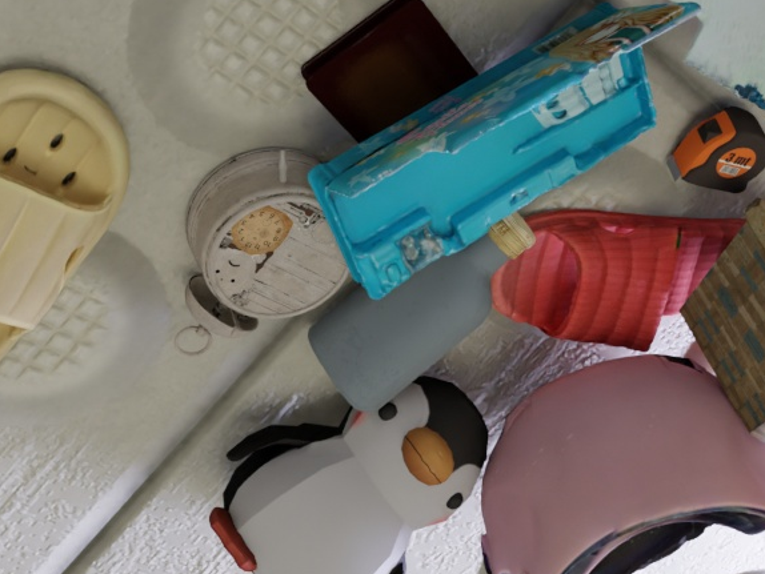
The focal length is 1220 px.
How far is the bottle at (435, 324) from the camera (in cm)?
81.5
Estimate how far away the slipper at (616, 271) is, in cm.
88.5
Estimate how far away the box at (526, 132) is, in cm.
73.0
